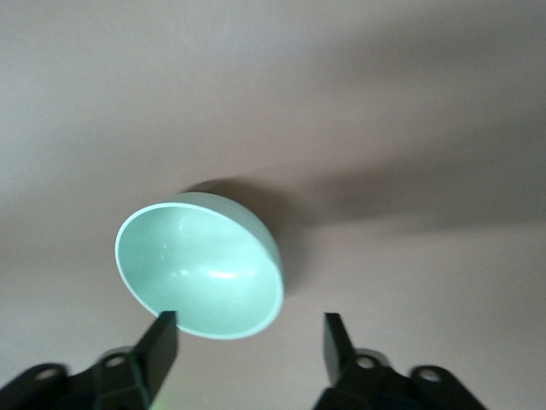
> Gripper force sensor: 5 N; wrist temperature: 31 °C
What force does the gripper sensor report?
The gripper force sensor reports 5 N.
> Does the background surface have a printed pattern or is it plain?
It is plain, with no printed pattern.
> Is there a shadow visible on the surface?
Yes, there are dark, soft-edged shadows on the surface.
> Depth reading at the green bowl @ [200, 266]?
approx. 29.4 cm
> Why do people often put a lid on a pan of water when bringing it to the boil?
A lid traps heat, so the water boils sooner.
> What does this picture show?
A mint-green bowl sits on a plain pale grey-beige surface, with the two black fingers of a gripper at the bottom edge.
